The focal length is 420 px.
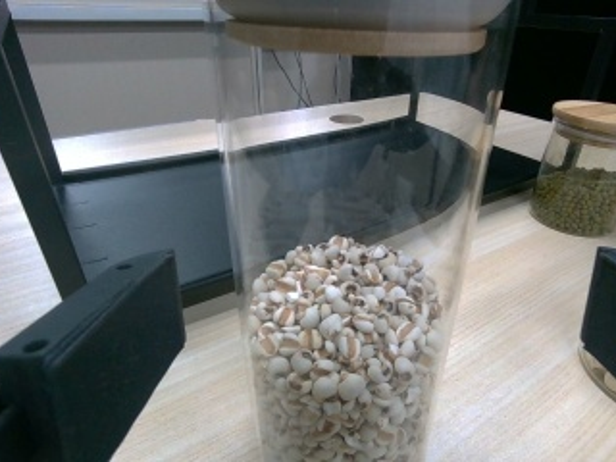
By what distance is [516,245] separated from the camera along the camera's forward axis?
0.270m

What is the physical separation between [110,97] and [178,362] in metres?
1.815

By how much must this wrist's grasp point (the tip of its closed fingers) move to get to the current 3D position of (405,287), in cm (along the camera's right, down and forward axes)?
(0.0, 0.5, -2.4)

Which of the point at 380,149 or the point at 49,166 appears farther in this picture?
the point at 49,166

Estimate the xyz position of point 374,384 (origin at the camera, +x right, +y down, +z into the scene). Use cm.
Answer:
(1.6, 3.6, 9.6)

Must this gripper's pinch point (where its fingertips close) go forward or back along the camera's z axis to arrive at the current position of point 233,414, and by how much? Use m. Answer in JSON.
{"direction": "forward", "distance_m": 0.046}

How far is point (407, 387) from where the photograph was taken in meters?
0.100

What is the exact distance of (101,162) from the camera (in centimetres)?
41.6

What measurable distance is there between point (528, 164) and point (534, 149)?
10.2 cm

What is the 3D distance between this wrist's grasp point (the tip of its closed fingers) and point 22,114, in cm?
12.8

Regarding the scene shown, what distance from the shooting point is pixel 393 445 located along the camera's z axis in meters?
0.108

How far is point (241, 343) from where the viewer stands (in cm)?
19.1

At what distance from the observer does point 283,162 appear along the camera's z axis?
0.264 ft

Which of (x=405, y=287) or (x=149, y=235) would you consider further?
(x=149, y=235)

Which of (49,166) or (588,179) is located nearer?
(588,179)

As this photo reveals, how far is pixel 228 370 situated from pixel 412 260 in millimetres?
118

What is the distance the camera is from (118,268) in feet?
0.279

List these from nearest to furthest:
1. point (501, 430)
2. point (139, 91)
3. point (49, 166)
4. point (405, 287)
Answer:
point (405, 287) → point (501, 430) → point (49, 166) → point (139, 91)

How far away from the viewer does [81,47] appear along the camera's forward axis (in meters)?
1.629

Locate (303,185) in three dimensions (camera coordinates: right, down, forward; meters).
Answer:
(-0.001, -0.009, 0.080)

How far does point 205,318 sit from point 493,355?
0.137 meters

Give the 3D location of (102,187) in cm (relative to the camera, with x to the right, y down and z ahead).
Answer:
(-16.2, -3.4, 34.8)

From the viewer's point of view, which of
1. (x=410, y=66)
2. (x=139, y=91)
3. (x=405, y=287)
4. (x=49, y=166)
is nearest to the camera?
(x=410, y=66)

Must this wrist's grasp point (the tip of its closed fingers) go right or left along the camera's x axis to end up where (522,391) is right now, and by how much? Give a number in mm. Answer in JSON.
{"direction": "right", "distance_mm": 68}

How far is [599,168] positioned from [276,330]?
0.848 ft

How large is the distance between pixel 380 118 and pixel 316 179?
0.053 ft

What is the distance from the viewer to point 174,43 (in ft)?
5.707
